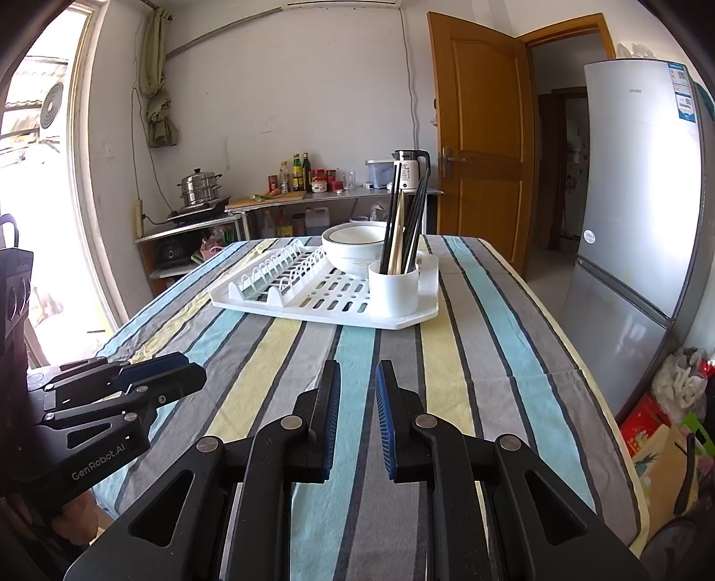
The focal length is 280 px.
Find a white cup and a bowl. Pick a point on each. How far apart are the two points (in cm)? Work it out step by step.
White cup: at (393, 293), depth ≈ 34.8 cm
Bowl: at (353, 245), depth ≈ 42.5 cm
Difference across the image ≈ 9.3 cm
Depth difference = 42.5 − 34.8 = 7.7 cm
Distance = √(difference across the image² + depth difference²) = √(9.3² + 7.7²) = 12.1 cm
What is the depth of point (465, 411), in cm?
23.3
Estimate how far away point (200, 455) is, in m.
0.06
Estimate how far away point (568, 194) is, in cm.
244.2
